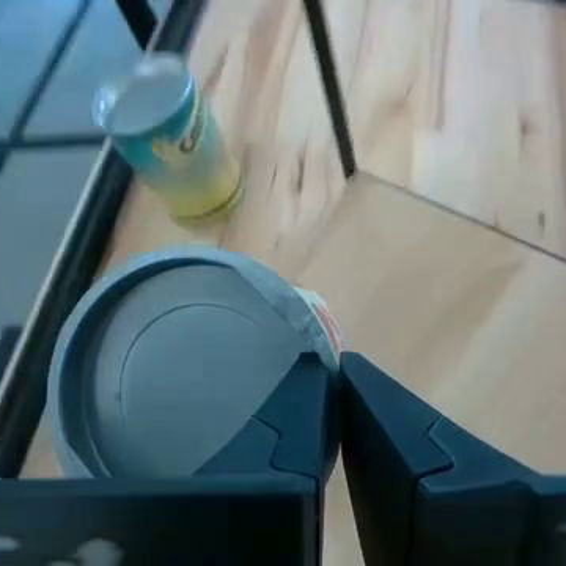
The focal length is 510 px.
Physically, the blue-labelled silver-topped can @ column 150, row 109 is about 4 in in length.
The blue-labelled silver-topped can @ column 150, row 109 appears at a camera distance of 12 in.
